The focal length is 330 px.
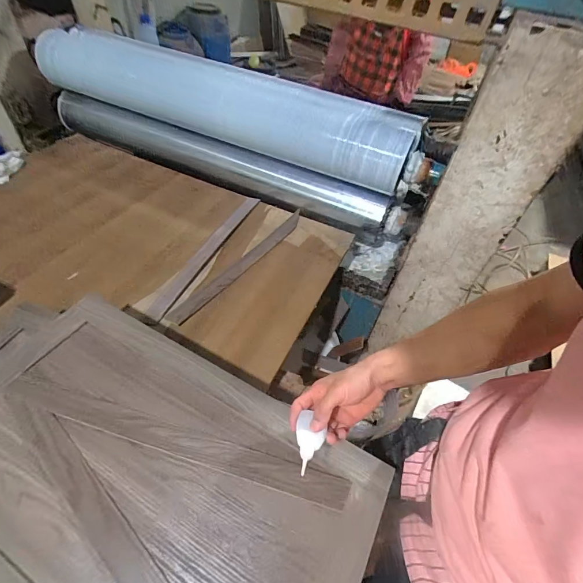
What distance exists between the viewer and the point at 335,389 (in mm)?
453

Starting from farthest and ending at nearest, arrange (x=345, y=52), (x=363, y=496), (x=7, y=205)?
1. (x=345, y=52)
2. (x=7, y=205)
3. (x=363, y=496)

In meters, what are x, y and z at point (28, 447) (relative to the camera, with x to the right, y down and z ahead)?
(-0.385, 0.229, 0.497)

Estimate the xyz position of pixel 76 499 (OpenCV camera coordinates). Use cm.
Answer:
(-29.3, 28.4, 46.3)

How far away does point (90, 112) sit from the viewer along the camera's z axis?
121.7cm

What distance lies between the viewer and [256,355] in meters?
0.747

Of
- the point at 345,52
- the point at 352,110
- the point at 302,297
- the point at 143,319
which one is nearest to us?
the point at 143,319

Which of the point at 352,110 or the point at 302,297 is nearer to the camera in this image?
the point at 302,297

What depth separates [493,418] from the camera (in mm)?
346

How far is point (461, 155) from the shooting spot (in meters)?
0.656

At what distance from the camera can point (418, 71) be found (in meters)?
1.429

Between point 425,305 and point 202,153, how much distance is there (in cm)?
91.1

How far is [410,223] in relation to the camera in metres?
1.036

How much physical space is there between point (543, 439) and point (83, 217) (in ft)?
3.840

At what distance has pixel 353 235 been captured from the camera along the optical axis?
1.021 metres

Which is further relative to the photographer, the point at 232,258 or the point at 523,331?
the point at 232,258

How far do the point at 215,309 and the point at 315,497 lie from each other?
46.8 cm

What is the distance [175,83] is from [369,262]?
0.880m

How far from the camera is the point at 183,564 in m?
0.424

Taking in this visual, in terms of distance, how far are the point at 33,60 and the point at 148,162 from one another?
0.580 metres

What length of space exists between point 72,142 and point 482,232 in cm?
140.3

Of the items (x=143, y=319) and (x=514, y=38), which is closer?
(x=514, y=38)

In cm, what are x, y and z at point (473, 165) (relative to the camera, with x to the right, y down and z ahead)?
(36.1, -24.9, 65.6)
